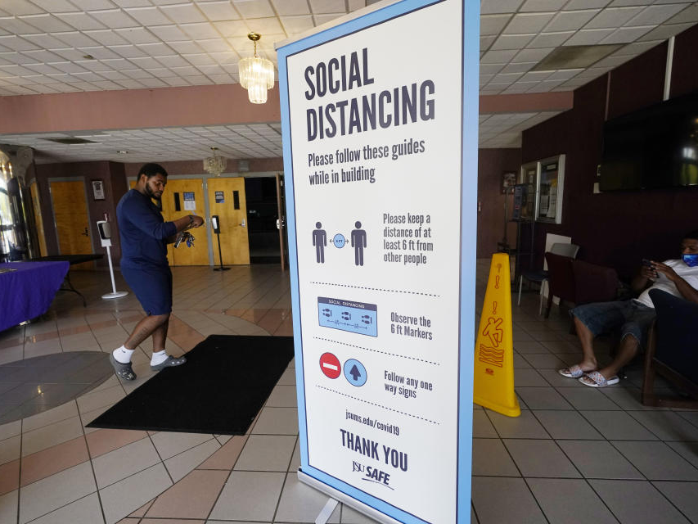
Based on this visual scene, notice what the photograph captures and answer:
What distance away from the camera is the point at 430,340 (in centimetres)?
124

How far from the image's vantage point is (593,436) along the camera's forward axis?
2151mm

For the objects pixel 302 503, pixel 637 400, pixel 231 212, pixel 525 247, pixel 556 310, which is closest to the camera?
pixel 302 503

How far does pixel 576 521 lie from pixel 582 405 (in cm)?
111

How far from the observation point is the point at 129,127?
180 inches

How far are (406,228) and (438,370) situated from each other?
19.9 inches

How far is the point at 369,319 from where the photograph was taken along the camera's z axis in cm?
137

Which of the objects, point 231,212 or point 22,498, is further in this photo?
point 231,212

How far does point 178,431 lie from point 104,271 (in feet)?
26.7

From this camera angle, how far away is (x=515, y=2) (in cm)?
258

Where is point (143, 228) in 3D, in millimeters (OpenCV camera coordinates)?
(-1568, -252, 2686)

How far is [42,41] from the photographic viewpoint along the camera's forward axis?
3106 millimetres

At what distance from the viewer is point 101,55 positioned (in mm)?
3429

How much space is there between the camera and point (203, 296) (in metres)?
5.92

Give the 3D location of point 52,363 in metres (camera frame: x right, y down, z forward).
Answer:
(-2.88, 0.98, 3.41)

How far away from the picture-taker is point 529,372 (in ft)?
9.77

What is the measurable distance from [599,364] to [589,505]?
5.93 feet

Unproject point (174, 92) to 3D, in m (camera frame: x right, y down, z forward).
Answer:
(-2.22, -2.16, 4.48)

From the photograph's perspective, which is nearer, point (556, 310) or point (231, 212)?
point (556, 310)

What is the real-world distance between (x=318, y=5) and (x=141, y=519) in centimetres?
342

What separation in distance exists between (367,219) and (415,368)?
1.88 feet

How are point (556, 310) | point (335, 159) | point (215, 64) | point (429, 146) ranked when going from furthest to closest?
point (556, 310) > point (215, 64) > point (335, 159) > point (429, 146)

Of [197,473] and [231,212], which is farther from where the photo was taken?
[231,212]
